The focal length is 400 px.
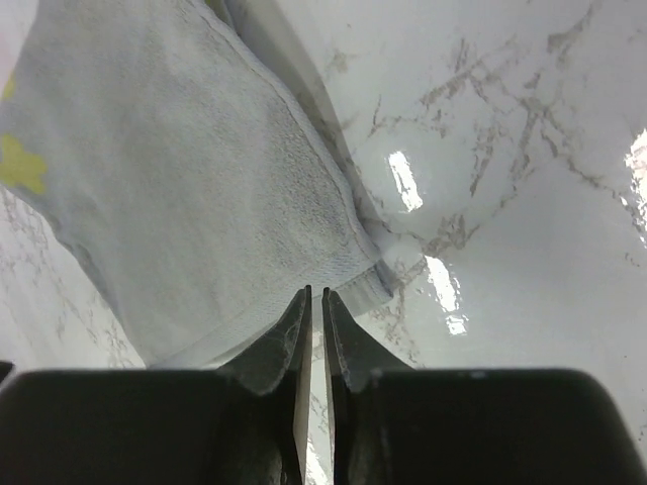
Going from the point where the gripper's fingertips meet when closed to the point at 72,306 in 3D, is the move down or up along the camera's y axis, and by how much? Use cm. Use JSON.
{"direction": "down", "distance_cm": 4.1}

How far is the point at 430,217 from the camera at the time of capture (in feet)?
0.528

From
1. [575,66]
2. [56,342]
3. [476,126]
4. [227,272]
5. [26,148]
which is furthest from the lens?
[56,342]

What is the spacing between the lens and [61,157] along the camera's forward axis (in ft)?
0.930

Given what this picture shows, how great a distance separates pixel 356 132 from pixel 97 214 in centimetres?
21.7

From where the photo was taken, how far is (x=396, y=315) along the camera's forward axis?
0.185 m

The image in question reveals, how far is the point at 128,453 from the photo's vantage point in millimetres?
33

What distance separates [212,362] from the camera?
0.082 meters

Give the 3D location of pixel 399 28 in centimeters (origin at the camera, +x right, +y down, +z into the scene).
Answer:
(2.9, -7.9, 14.3)

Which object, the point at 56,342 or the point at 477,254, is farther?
the point at 56,342

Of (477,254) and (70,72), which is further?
(70,72)

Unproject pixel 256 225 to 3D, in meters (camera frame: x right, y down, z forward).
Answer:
(-0.034, -0.009, 0.206)

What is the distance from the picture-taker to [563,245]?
0.138m

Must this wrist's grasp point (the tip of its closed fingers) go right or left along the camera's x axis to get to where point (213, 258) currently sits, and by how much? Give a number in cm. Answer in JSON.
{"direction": "left", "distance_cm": 6.2}

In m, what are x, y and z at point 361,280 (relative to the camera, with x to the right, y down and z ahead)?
(0.018, 0.017, 0.185)

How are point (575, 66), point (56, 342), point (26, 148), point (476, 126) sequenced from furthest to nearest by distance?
point (56, 342), point (26, 148), point (476, 126), point (575, 66)

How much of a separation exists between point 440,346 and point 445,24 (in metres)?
0.129

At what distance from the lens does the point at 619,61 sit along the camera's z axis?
0.376 ft

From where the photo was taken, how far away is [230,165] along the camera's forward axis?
20.3 cm

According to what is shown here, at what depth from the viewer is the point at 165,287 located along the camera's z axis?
10.66 inches

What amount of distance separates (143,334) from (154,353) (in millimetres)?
17

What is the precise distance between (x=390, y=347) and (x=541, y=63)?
103 mm

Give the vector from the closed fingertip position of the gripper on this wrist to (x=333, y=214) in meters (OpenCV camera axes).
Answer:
(0.007, -0.034, 0.032)

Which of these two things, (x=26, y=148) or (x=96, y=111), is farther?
(x=26, y=148)

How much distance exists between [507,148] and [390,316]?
90 mm

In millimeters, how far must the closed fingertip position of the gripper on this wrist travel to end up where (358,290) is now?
43

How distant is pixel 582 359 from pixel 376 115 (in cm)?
12.2
